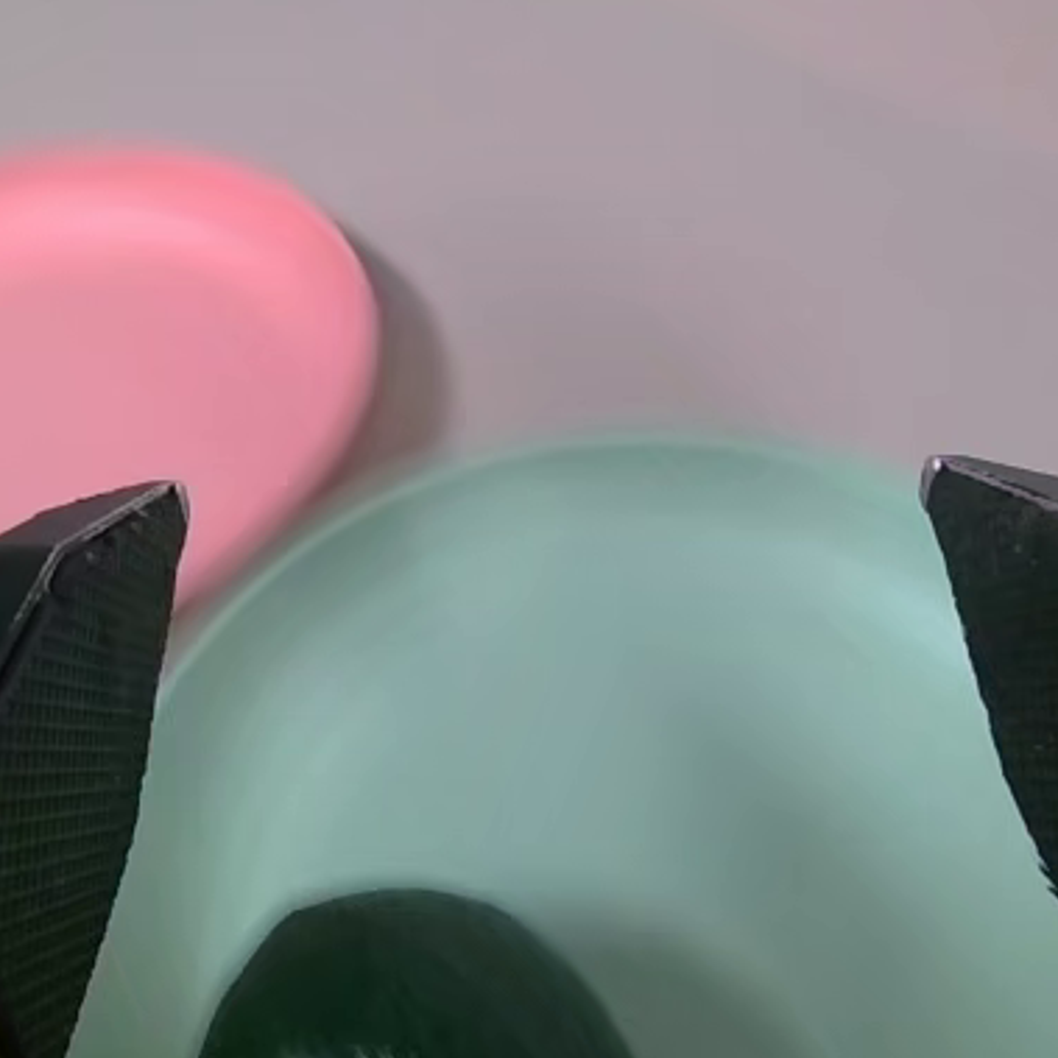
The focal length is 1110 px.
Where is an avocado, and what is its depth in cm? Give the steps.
Location: (383, 1000)
Edge pixels: (221, 1000), (595, 1000)
Apparent size = 595 − 221 = 374 px
Actual size ≈ 5.2 cm
Depth = focal length × actual size / apparent size = 1110 × 5.2 / 374 = 15.4 cm
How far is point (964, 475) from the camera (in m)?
0.10
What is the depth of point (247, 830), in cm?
19.8
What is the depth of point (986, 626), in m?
0.09
